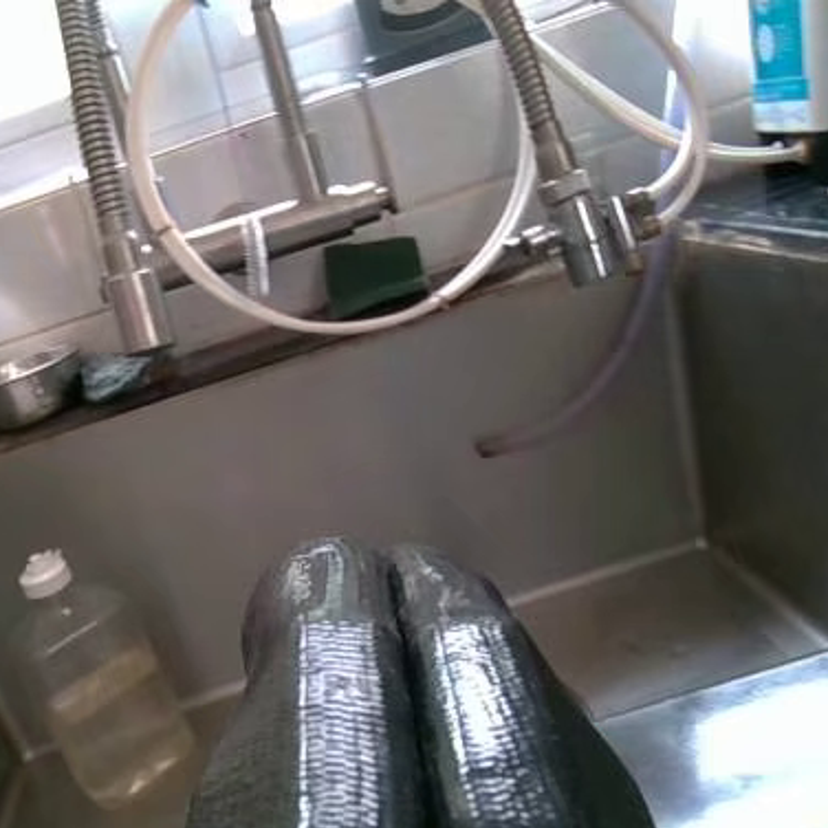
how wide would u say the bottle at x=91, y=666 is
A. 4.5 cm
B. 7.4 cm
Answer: B. 7.4 cm
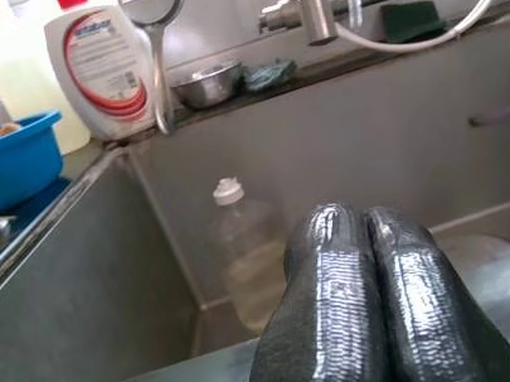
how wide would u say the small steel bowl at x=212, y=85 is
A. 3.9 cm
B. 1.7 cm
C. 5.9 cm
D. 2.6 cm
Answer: A. 3.9 cm
